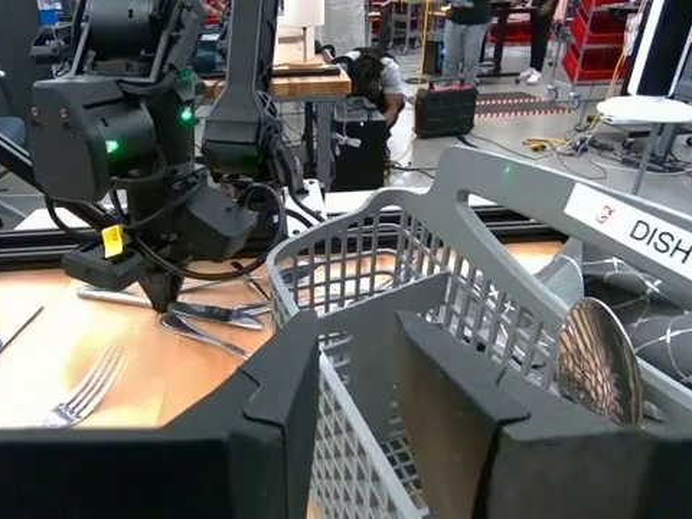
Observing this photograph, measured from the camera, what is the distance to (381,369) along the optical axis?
26.5cm

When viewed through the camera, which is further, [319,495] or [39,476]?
[319,495]

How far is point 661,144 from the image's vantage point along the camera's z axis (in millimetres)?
3325

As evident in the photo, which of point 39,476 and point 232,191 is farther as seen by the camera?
point 232,191

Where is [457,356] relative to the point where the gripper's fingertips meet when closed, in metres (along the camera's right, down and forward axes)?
(0.017, -0.001, -0.028)

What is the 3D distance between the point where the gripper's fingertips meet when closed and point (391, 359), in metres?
0.16

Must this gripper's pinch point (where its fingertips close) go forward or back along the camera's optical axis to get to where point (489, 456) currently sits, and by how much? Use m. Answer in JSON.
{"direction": "back", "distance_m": 0.047}

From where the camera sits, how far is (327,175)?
2058mm

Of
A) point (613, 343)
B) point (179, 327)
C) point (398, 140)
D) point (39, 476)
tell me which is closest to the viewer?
point (39, 476)

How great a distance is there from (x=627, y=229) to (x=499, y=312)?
75 mm

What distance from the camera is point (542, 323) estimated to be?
0.20 meters

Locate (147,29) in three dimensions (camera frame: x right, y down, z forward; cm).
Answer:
(-13.8, -16.0, 31.3)

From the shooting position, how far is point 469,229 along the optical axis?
0.23 m

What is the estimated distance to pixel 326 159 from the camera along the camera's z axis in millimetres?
2015

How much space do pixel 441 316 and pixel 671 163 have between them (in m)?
3.76

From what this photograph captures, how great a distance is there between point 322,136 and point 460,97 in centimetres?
209.3

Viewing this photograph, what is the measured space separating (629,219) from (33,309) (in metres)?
0.51

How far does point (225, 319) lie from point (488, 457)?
0.40 metres

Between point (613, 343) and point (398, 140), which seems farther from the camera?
point (398, 140)

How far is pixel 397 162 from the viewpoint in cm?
333.1

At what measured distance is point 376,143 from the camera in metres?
2.19

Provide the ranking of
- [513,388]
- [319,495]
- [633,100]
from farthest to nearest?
[633,100] > [319,495] > [513,388]

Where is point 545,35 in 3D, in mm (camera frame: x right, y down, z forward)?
(1962, -2216, 4722)

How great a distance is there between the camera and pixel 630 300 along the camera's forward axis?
0.38 meters

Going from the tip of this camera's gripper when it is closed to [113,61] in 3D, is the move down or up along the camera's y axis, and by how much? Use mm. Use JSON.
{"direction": "up", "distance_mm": 162}

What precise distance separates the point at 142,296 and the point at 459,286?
35.1cm

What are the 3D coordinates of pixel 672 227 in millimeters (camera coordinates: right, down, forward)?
(98, -10, 148)
